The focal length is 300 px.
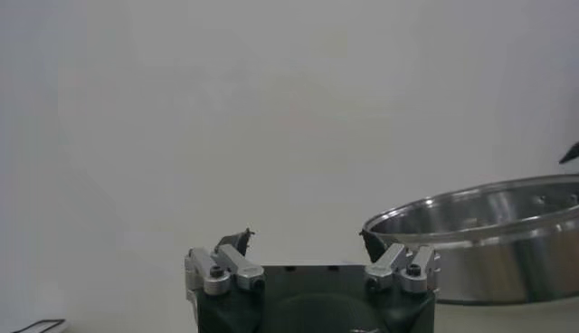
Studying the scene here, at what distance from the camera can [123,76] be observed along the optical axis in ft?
1.94

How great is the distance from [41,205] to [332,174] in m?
0.60

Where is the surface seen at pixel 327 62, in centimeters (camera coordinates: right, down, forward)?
(8.0, -22.7, 64.5)

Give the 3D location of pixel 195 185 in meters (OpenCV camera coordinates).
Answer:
(-0.199, 0.036, 0.624)

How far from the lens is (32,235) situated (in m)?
0.59

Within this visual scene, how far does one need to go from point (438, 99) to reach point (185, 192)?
1.997 feet

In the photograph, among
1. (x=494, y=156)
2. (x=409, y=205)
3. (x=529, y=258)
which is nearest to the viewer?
(x=529, y=258)

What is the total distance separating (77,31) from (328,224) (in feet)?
2.11

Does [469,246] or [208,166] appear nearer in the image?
[469,246]

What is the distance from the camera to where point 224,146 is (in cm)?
62.6

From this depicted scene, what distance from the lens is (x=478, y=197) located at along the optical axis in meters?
0.49

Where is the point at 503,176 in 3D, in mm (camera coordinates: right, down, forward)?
(508, 20, 705)

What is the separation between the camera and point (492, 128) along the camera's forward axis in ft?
2.33

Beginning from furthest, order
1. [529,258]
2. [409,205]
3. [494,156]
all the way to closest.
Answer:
[494,156] > [409,205] > [529,258]

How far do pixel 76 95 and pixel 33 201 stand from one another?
0.750 feet

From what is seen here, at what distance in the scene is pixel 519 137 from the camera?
715 millimetres

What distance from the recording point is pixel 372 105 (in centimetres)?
67.1

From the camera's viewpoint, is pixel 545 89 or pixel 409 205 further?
pixel 545 89

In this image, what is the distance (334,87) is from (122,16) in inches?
17.69

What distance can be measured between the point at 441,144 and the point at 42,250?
35.00 inches

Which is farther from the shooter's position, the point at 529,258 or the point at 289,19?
the point at 289,19

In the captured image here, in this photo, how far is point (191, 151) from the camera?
0.62 meters

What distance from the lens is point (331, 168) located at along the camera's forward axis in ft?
2.16
